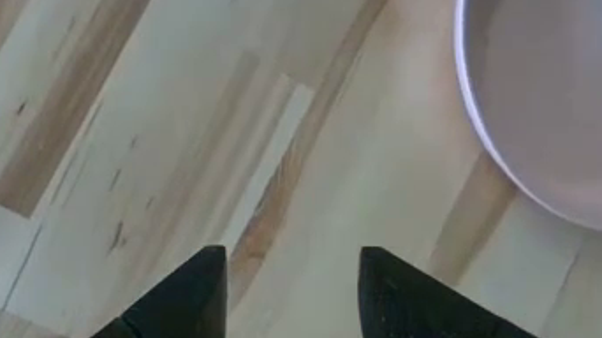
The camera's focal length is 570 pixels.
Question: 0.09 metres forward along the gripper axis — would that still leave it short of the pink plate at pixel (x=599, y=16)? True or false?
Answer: true

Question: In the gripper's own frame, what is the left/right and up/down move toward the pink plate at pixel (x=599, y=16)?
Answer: right 18.2 centimetres; up 3.1 centimetres

